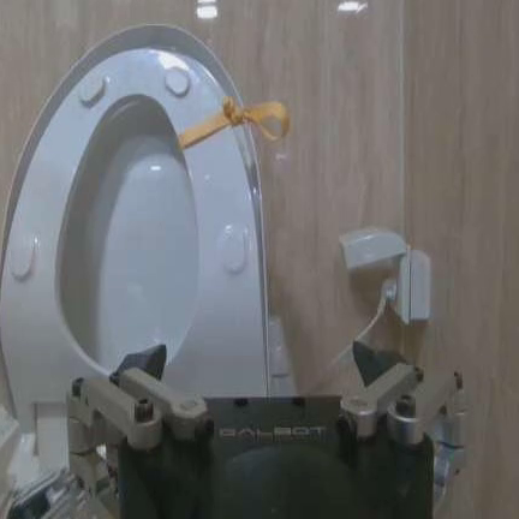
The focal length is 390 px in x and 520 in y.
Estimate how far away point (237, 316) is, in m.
0.500
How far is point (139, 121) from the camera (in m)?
0.601
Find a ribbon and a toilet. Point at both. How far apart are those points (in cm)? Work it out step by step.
Ribbon: pixel (233, 115), depth ≈ 54.0 cm
Toilet: pixel (135, 239), depth ≈ 60.6 cm
Offset in the image plane ≈ 20.3 cm
Depth offset = 60.6 - 54.0 = 6.6 cm
Total distance = sqrt(offset in the image plane^2 + depth offset^2) = sqrt(20.3^2 + 6.6^2) = 21.3 cm
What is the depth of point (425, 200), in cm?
71.6
